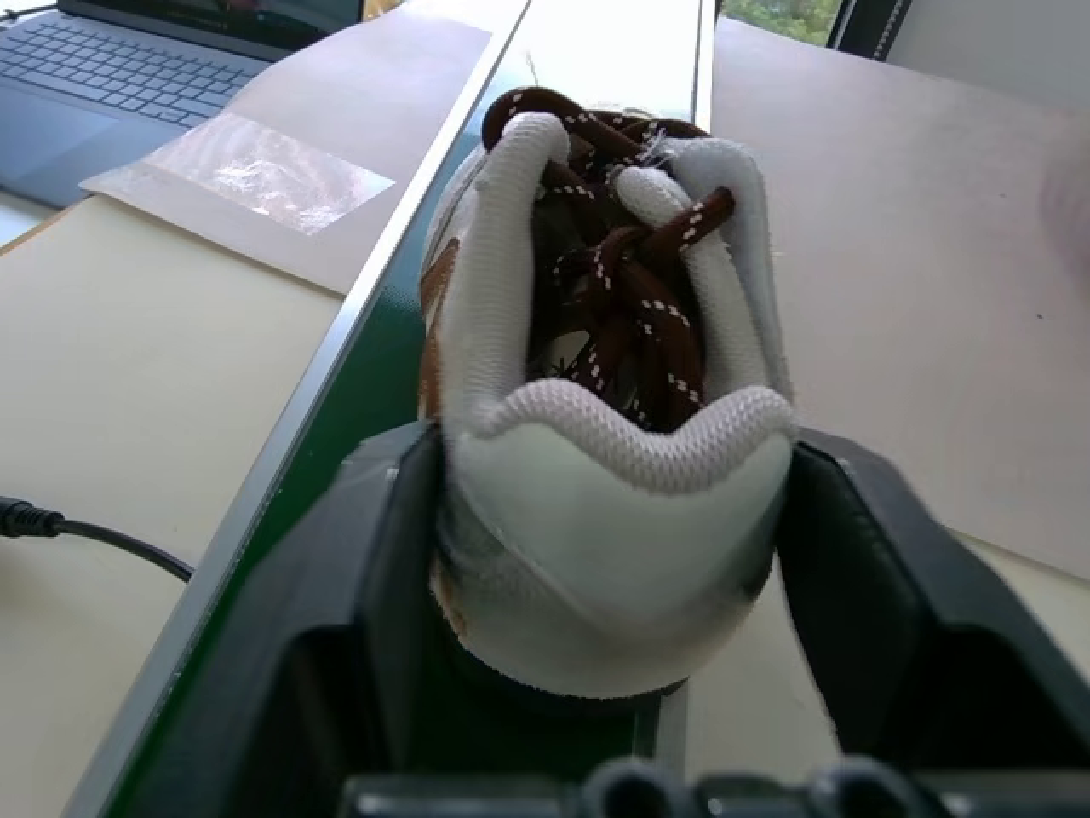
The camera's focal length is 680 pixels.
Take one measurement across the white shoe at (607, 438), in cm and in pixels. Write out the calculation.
True size ≈ 9.5 cm
Endpoints: (607, 116), (607, 697)
Size in the image = 697 - 116 = 581 px
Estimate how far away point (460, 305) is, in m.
0.092
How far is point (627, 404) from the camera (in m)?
0.097
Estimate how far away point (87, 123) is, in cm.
52.4
